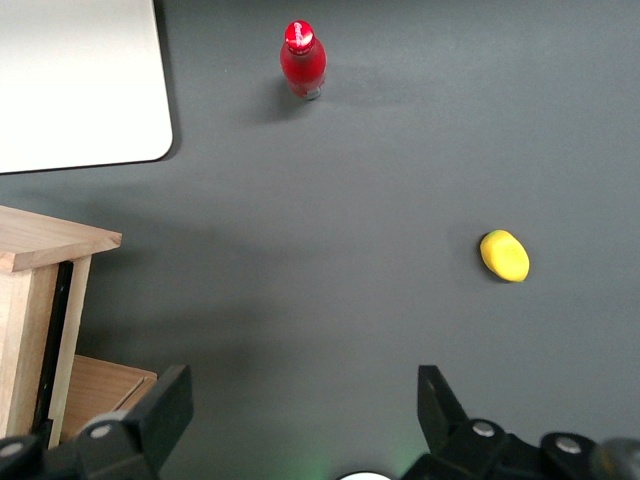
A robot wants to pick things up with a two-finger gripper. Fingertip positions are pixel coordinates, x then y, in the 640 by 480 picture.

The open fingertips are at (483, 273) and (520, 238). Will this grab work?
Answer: Yes

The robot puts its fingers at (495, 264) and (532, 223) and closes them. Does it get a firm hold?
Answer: No

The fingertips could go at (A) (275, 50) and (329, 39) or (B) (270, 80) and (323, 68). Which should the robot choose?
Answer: A

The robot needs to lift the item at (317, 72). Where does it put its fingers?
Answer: [[273, 47], [331, 47]]

